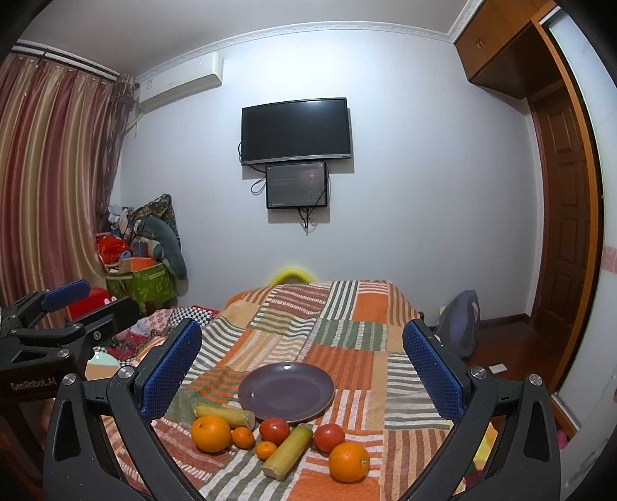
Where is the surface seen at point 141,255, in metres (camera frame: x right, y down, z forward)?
(-1.168, -0.001, 1.454)

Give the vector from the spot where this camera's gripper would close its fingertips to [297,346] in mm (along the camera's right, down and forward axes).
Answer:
(-14, 205, 474)

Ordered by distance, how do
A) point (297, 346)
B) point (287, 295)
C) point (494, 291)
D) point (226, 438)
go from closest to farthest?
point (226, 438) → point (297, 346) → point (287, 295) → point (494, 291)

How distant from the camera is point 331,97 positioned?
4.329ft

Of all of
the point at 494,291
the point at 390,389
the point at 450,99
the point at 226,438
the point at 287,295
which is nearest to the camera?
the point at 226,438

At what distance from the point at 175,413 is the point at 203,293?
1.555 m

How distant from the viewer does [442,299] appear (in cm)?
151.6

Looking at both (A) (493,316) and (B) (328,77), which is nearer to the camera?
(B) (328,77)

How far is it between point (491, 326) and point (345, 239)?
1.490 meters

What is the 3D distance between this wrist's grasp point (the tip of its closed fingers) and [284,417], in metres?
0.333

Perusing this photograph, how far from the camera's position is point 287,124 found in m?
1.395

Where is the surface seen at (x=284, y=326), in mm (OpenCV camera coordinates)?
(-54, 218, 705)

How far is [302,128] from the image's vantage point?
138.8 cm

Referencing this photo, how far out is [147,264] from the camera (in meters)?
1.469

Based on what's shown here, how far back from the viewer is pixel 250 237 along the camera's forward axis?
5.372 feet

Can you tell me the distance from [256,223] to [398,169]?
102.8 cm

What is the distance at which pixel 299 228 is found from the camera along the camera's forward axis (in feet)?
5.176

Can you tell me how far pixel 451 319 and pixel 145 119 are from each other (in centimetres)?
298.4

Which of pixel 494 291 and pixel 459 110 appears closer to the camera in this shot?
pixel 459 110

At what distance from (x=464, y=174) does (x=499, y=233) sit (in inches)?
21.06

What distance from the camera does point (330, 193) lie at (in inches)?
59.33

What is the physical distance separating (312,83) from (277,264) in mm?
1337

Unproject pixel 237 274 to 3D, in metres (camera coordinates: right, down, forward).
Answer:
(-0.472, 0.137, 1.701)

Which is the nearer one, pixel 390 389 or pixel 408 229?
pixel 390 389

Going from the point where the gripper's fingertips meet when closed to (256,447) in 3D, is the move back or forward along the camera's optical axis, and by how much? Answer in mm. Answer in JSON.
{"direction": "forward", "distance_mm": 138}

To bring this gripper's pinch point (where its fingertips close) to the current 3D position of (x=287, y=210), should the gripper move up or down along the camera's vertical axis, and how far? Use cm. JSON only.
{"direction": "up", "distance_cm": 33.2}

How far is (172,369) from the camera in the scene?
0.081 metres
